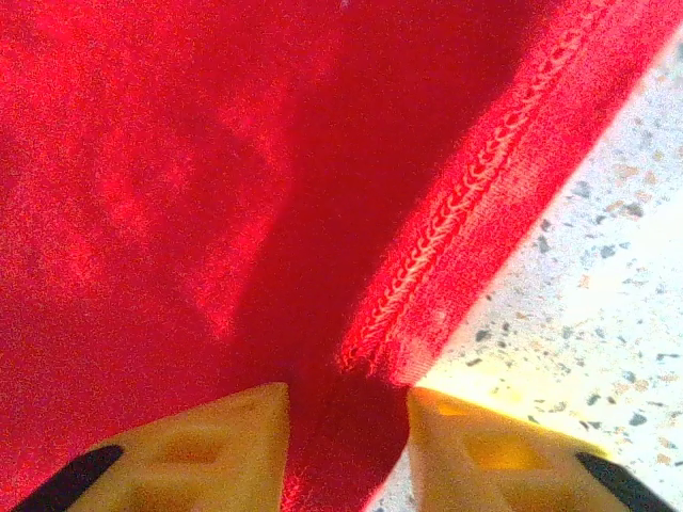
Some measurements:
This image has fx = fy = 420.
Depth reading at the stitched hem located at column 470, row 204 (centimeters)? 7.9 centimeters.
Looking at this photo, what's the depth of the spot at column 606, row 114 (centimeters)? 7.1 centimeters.
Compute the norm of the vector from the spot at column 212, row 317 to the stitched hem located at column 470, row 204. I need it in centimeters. 6.3 centimeters.
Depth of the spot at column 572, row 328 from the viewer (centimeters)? 8.1 centimeters.
